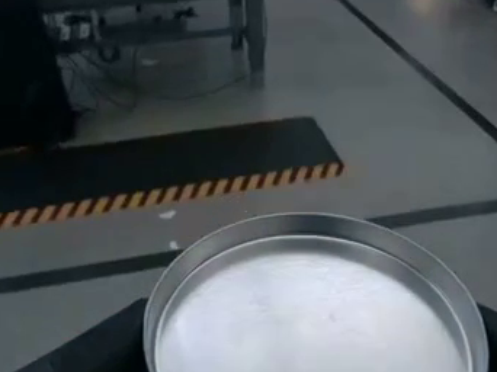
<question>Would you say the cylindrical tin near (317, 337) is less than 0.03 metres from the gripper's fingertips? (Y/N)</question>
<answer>Y</answer>
